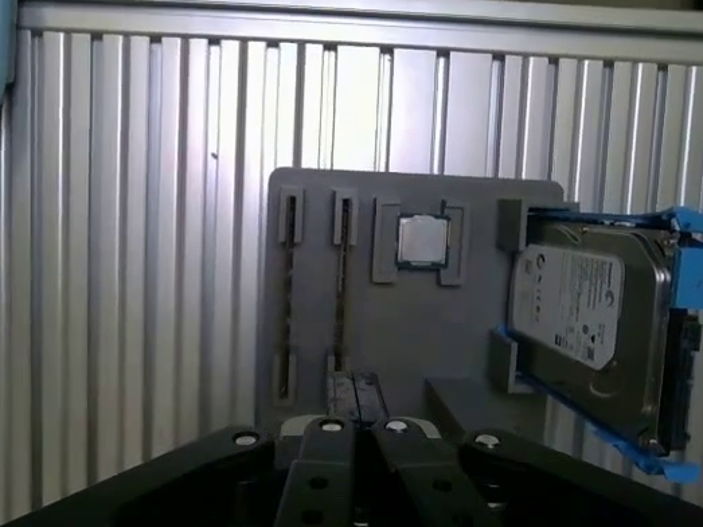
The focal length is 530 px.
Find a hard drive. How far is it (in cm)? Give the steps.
Location: (602, 323)
Opposite edges: (589, 418), (622, 221)
Apparent size = √((622 - 589)² + (418 - 221)²) = 200 px
Physical size ≈ 10.4 cm
Depth = focal length × physical size / apparent size = 530 × 10.4 / 200 = 27.6 cm
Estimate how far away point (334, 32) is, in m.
0.363
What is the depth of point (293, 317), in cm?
36.9
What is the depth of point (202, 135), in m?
0.366
